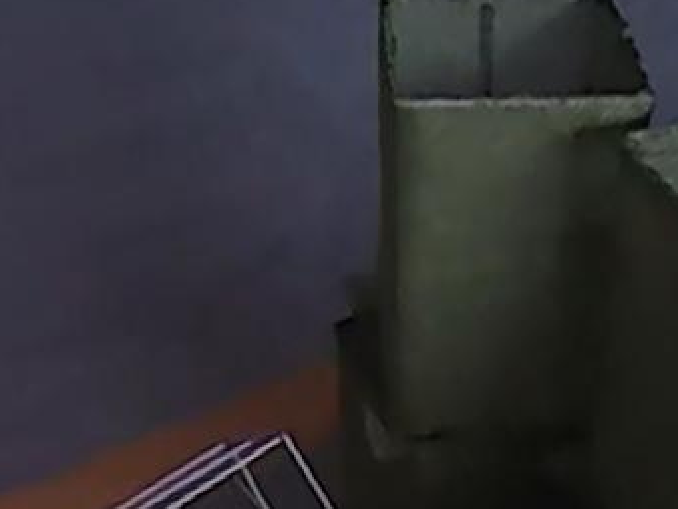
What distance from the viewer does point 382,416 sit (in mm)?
842

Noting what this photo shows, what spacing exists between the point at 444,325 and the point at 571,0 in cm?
21.7

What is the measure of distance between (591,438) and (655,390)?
0.204 feet

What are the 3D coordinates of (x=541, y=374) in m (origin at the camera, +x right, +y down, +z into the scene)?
(0.123, 0.073, 0.783)

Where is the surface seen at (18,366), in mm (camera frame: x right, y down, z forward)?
(-316, 111, 1327)

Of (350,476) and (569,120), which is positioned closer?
(569,120)

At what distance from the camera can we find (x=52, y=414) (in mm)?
1351

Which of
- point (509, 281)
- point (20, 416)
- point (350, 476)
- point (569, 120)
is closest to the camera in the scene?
point (569, 120)

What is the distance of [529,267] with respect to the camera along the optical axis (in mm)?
749

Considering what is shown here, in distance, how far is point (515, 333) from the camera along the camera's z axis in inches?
30.66

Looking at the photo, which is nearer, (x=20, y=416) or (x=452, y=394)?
(x=452, y=394)

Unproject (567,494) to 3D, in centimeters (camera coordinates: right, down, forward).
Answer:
(13.9, 14.6, 78.7)

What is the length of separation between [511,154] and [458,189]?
42mm

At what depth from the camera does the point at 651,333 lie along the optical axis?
2.353ft

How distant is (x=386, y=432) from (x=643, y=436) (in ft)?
0.571

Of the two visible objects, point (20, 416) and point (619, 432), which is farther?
point (20, 416)

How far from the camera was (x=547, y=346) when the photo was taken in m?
0.772

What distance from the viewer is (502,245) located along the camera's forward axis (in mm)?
746

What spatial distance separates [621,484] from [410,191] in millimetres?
216

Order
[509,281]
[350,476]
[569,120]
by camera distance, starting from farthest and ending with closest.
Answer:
[350,476] > [509,281] > [569,120]

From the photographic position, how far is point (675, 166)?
67.0 centimetres

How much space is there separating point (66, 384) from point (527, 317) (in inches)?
27.53

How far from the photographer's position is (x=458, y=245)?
754 mm
